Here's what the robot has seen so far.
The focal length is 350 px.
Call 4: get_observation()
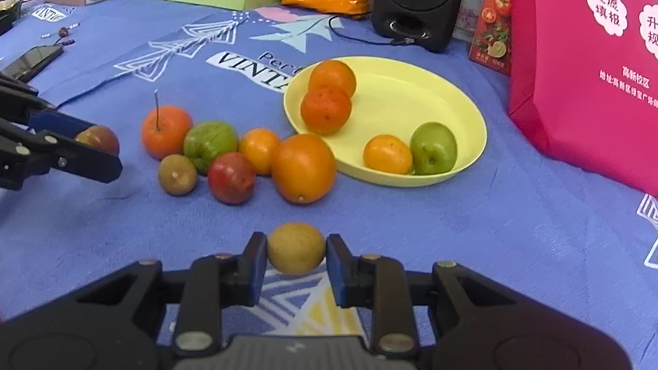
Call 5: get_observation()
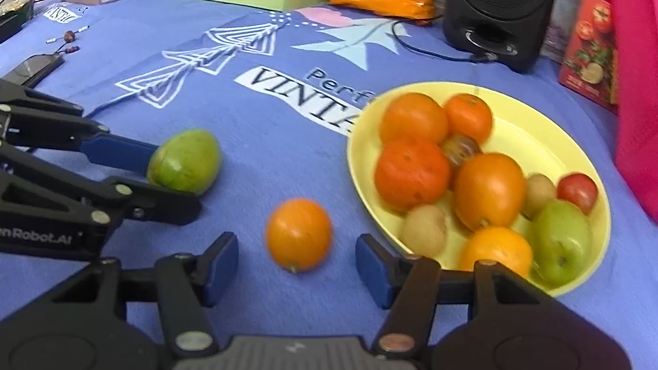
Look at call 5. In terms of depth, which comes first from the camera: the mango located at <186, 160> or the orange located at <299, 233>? The orange.
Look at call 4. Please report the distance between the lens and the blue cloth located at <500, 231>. 8.1 inches.
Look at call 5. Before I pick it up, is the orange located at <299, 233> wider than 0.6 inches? Yes.
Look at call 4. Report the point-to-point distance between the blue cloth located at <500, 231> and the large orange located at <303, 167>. 5.7 inches.
